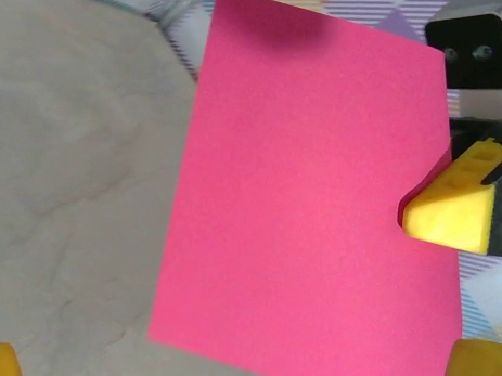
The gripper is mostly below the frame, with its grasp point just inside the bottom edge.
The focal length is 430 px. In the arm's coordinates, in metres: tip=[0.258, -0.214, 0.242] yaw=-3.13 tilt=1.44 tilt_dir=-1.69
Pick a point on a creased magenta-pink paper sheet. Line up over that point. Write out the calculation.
Creased magenta-pink paper sheet: pixel (295, 283)
Spot straight below the gripper: below the picture
Error right in the picture ≈ 0.069 m
Error up in the picture ≈ 0.085 m
Picture right, in the arm's axes = (cos(yaw), sin(yaw)) = (cos(-3.13), sin(-3.13)) = (-1.000, -0.012)
Picture up, in the arm's axes = (-sin(yaw), cos(yaw)) = (0.012, -1.000)
Move = error right × picture right + error up × picture up = 0.069 × (-1.000, -0.012) + 0.085 × (0.012, -1.000) = (-0.068, -0.086) m
Target = tip + move = (0.258, -0.214) + (-0.068, -0.086) = (0.190, -0.300) m
Distance to move = √((-0.068)² + (-0.086)²) = 0.110 m
Lined up to begin with (within 0.02 m)? 0.110 ≥ 0.02, so no
